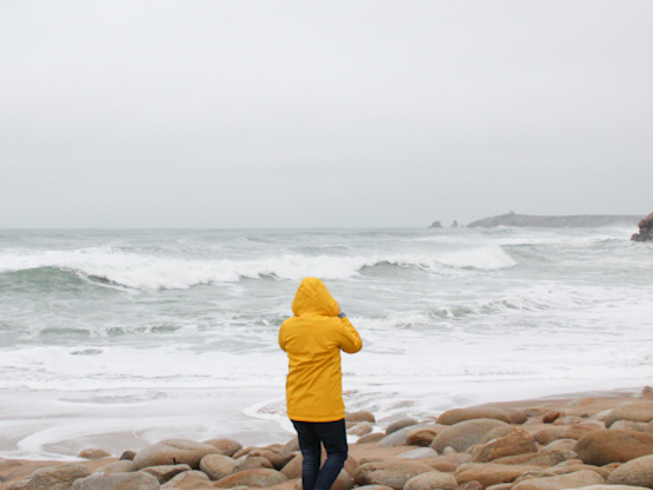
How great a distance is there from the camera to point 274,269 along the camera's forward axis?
26.0 meters

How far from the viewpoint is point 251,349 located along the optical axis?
11.5 meters

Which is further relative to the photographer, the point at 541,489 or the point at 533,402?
the point at 533,402

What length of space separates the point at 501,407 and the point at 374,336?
17.8ft

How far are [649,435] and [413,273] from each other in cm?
2258

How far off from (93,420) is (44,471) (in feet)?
8.49

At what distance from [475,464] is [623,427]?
5.39 ft

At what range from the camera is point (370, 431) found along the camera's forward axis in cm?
685

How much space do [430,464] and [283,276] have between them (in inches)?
815

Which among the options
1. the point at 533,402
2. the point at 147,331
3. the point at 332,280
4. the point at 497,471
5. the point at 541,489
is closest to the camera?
the point at 541,489

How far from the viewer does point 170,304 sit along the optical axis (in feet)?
56.5

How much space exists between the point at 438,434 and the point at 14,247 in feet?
133

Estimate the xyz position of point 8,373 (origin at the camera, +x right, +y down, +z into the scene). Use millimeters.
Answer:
(-4880, 1979, 9583)

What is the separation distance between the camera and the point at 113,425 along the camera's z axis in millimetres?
7085

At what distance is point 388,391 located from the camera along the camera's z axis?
879cm

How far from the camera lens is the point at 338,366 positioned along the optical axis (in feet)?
13.8

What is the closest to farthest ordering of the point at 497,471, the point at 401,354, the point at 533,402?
1. the point at 497,471
2. the point at 533,402
3. the point at 401,354

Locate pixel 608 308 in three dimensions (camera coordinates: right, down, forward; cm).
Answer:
(677, 155, 1599)

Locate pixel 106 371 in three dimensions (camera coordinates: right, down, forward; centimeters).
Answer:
(-343, 199, 982)

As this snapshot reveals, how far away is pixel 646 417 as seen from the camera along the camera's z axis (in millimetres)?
5790

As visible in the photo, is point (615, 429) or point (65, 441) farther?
point (65, 441)

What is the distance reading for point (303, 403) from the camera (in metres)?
4.10

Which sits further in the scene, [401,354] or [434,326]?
[434,326]
